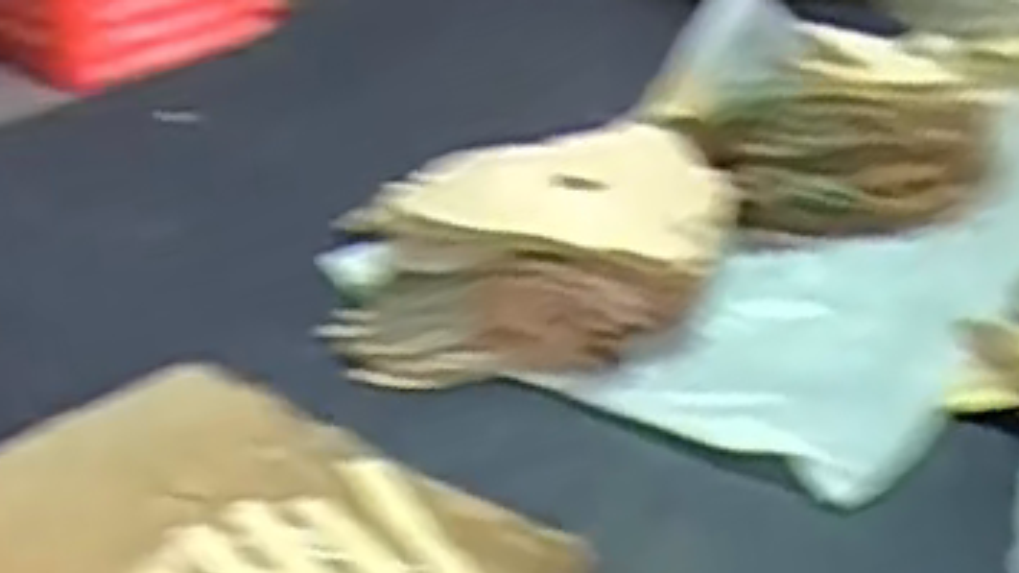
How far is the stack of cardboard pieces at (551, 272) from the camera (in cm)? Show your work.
Endpoints: (317, 328), (725, 251)
Real size ≈ 25.9 cm
Size in the image = √((725 - 317)² + (328 - 251)²) = 415 px
Focal length ≈ 1710 px
Depth = focal length × real size / size in the image = 1710 × 25.9 / 415 = 106.7 cm
